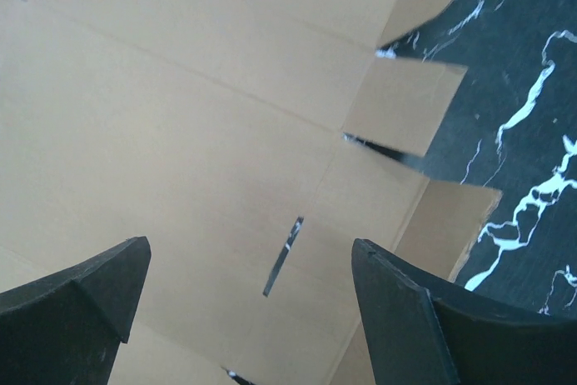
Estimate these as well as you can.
<question>Of the two sideways gaps around the brown cardboard paper box seen at column 171, row 112, is the gap to the left border the smaller one?</question>
<answer>yes</answer>
<question>Which way should the gripper drift, right or left, to bump into the brown cardboard paper box seen at column 171, row 112?</question>
<answer>left</answer>
